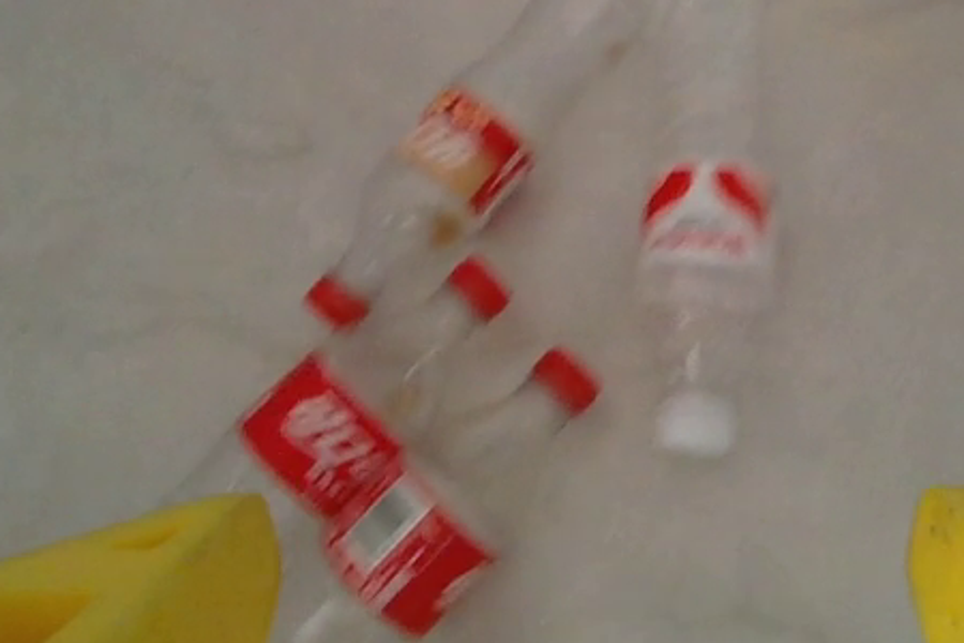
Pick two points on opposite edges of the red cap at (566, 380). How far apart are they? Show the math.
Real size ~ 2.9 cm
Edge pixels: (542, 359), (592, 403)
Size in the image = sqrt((592 - 542)**2 + (403 - 359)**2) = 67 px
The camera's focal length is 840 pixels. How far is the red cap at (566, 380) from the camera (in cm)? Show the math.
Depth = focal length * real size / size in the image = 840 * 2.9 / 67 = 36.4 cm
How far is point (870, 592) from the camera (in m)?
0.35
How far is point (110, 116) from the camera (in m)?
0.54
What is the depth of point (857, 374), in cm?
38.6
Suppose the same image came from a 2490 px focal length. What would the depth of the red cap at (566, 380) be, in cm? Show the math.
Depth = focal length * real size / size in the image = 2490 * 2.9 / 67 = 107.8 cm
